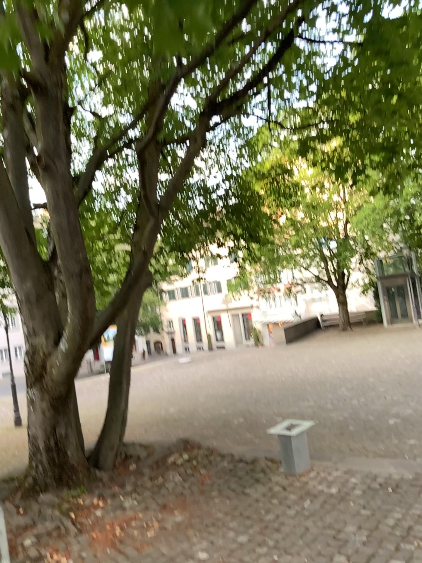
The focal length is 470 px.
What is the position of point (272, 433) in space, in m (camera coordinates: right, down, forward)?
(0.56, 1.41, 4.32)

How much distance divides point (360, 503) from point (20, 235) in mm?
3586

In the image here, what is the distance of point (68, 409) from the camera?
4.51 metres

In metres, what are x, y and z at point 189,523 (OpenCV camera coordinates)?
(-0.17, 1.85, 3.56)

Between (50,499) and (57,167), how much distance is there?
2888mm

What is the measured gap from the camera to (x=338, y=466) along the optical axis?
4.20 metres

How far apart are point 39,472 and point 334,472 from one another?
2.73 metres

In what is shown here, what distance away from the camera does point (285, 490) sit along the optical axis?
12.6 ft

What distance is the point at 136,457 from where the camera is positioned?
16.1 ft

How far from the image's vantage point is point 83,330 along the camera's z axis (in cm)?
400

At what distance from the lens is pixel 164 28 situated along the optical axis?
4.16 ft

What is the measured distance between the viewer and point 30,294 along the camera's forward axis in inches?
168

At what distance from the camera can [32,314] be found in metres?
4.30

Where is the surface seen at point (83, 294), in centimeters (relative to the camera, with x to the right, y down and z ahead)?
(-106, 12, 386)

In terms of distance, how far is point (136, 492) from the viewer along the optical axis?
13.8 feet
